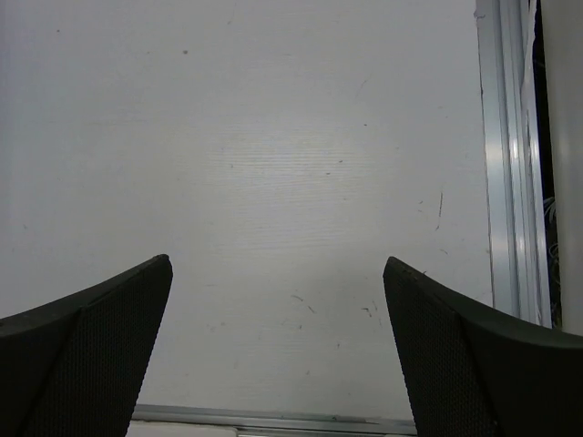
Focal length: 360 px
Point (x=405, y=181) lies at roughly 0.442 meters from the camera.
The distance between the camera and point (x=546, y=248) comes out to 0.433 meters.
In camera coordinates, point (x=105, y=393) has a depth of 0.097 meters.
The real-world distance between point (x=50, y=253) and point (x=302, y=346) is approximately 0.378 meters.
From where the picture was taken, point (x=317, y=360) is about 0.438 meters away.
The estimated depth of point (x=302, y=346) from the camera is 0.442 meters.
From the viewpoint of this photo, point (x=122, y=247) is 0.487 meters away.
